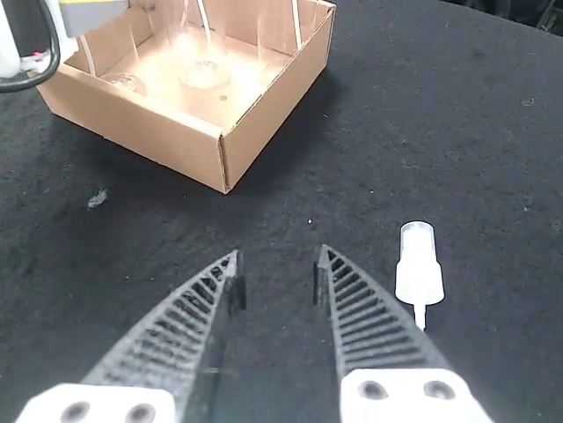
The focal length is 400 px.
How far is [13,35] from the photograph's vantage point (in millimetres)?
174

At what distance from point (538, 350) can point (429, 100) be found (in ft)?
0.60

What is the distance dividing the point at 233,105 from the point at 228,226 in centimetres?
10.4

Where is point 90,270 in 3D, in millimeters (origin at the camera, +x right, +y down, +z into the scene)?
(-102, 35, 220)

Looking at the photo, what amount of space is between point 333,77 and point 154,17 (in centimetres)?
15.3

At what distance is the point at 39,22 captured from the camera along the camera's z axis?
0.18m

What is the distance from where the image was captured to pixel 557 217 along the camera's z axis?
0.24 metres

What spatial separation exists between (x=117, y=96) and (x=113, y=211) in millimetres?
68

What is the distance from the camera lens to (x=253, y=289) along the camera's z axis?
0.707 ft

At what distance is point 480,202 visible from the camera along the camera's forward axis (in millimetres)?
249

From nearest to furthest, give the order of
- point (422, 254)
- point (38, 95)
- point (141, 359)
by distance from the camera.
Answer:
point (141, 359) < point (422, 254) < point (38, 95)

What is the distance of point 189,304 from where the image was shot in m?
0.10

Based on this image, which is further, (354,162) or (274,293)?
(354,162)

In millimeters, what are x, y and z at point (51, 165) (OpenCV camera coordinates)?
(-147, -27, 262)

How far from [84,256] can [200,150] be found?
8.9 centimetres

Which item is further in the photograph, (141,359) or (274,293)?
(274,293)

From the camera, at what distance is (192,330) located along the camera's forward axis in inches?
3.78

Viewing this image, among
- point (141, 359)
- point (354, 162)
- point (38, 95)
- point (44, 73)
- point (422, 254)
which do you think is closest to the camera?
point (141, 359)

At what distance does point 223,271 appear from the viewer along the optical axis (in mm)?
119

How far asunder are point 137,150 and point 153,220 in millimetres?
56

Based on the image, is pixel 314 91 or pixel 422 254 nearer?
pixel 422 254

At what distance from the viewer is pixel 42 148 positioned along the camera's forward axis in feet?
0.89

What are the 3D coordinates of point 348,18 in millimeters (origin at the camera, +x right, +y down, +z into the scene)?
(65, -169, 359)
